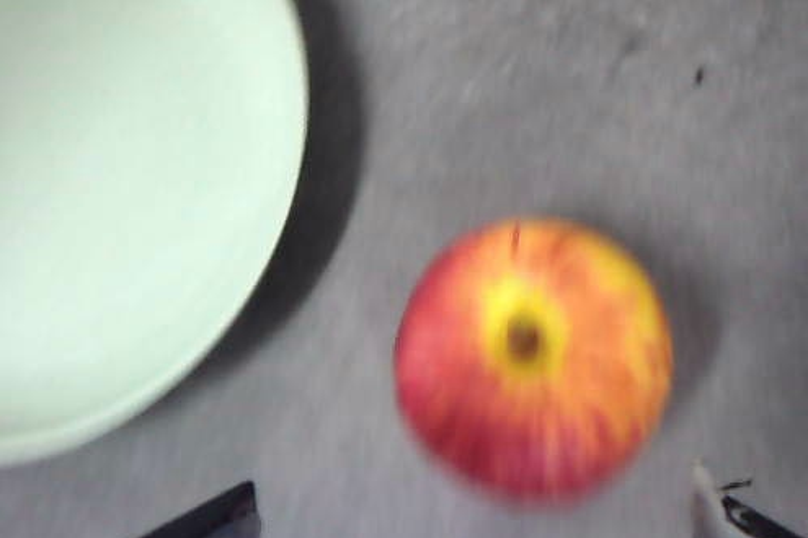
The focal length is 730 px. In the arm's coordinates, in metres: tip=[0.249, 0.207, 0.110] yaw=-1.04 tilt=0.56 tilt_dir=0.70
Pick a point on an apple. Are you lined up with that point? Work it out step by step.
Apple: pixel (531, 356)
Spot straight below the gripper: (500, 500)
Gap right in the image ≈ 0.007 m
Gap up in the image ≈ 0.035 m
Image right, in the arm's axes = (cos(yaw), sin(yaw)) = (cos(-1.04), sin(-1.04)) = (0.506, -0.862)
Image up, in the arm's axes = (-sin(yaw), cos(yaw)) = (0.862, 0.506)
Move = gap right × image right + gap up × image up = 0.007 × (0.506, -0.862) + 0.035 × (0.862, 0.506) = (0.034, 0.012) m
New position = tip + move = (0.249, 0.207) + (0.034, 0.012) = (0.283, 0.219) m
Distance to move = √(0.034² + 0.012²) = 0.036 m
Lined up (within 0.02 m)? 0.036 ≥ 0.02, so no
